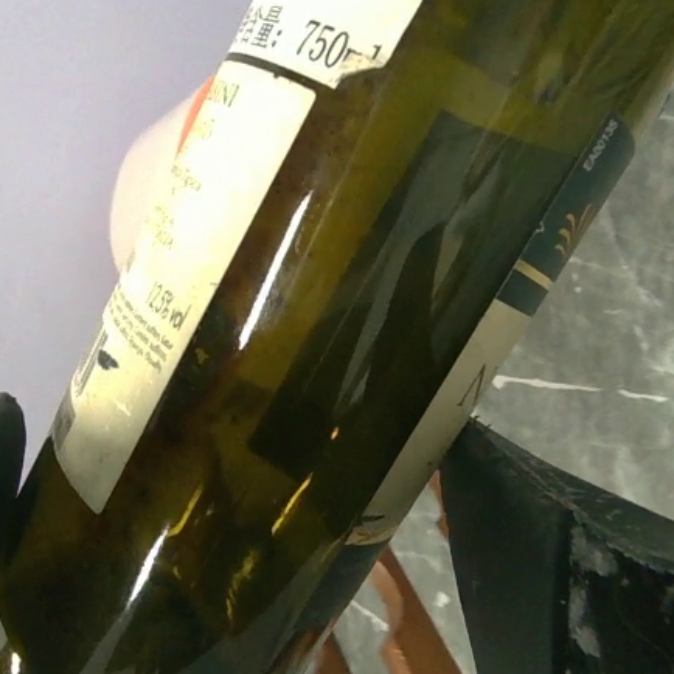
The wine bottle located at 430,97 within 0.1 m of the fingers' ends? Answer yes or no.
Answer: yes
